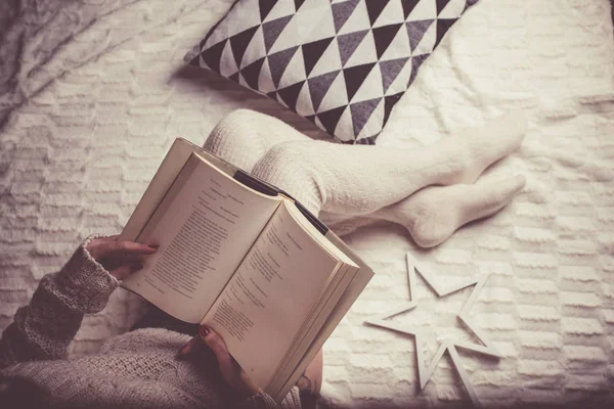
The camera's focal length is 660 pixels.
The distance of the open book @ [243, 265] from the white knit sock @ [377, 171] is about 0.279 m.
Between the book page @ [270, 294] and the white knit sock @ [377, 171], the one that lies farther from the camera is the white knit sock.
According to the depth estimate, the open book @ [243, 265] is 0.810 m from the camera.
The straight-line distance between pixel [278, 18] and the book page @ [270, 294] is 0.513 m.
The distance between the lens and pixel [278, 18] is 1.080 m.
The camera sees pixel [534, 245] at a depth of 1.030 m.
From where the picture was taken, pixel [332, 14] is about 1.071 m away.
